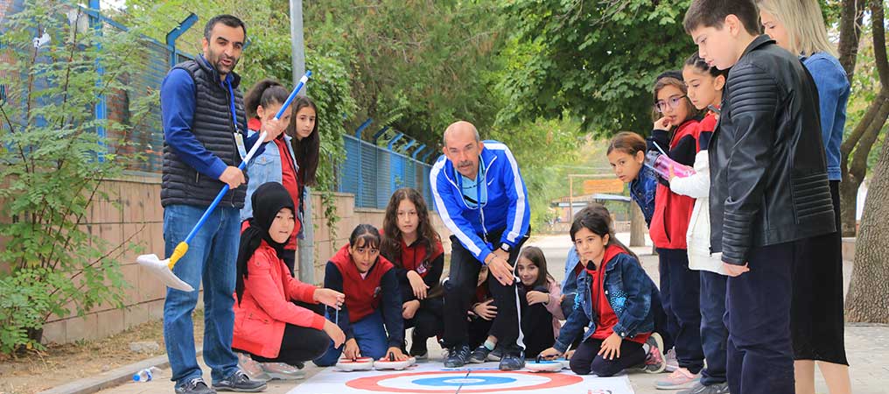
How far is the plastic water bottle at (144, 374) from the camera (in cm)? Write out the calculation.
Edge pixels: (132, 377), (161, 370)
Real size ≈ 19.7 cm
Apparent size = √((161 - 132)² + (377 - 370)²) = 30 px
Focal length ≈ 1000 px
Distance = focal length × real size / apparent size = 1000 × 19.7 / 30 = 656.7 cm
